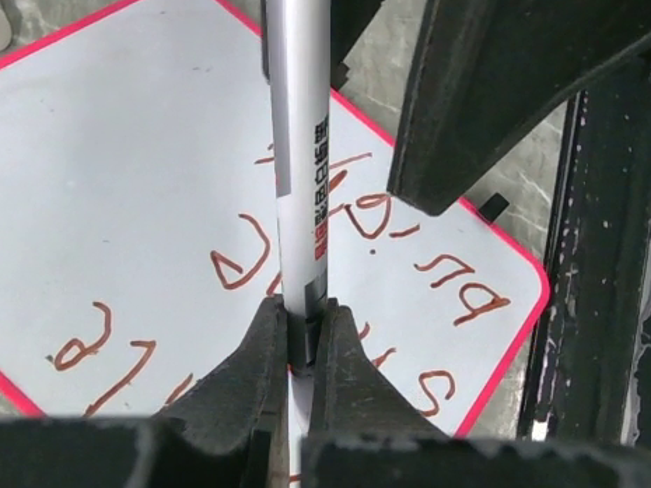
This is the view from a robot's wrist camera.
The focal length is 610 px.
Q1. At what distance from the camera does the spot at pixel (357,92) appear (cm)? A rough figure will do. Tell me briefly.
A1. The spot at pixel (357,92) sits 46 centimeters from the camera.

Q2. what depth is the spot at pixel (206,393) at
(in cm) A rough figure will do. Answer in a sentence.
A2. Looking through the camera, the spot at pixel (206,393) is about 9 centimeters away.

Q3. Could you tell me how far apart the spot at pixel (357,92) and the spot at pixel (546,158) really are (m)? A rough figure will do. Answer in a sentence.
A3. The spot at pixel (357,92) and the spot at pixel (546,158) sit about 0.15 meters from each other.

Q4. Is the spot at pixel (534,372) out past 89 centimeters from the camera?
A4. no

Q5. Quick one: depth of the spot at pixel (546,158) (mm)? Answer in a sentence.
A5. The camera is separated from the spot at pixel (546,158) by 443 millimeters.

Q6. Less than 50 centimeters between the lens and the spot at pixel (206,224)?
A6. yes

